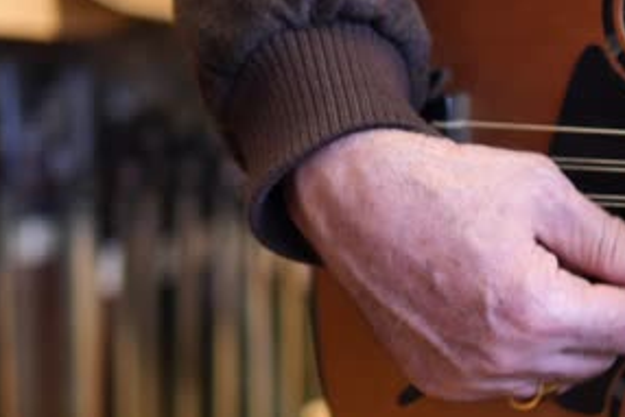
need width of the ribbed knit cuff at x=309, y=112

About 0.078 meters.

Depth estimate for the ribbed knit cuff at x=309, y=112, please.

About 0.560 meters.

